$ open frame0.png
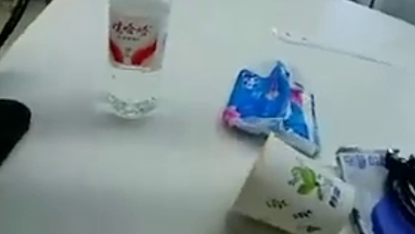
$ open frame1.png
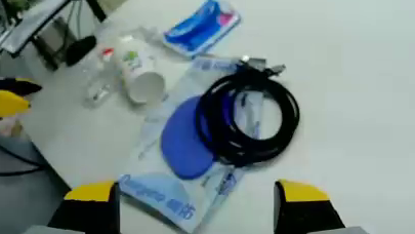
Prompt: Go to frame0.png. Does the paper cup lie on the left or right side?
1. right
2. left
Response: 1

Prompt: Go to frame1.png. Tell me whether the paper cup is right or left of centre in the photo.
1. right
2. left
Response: 2

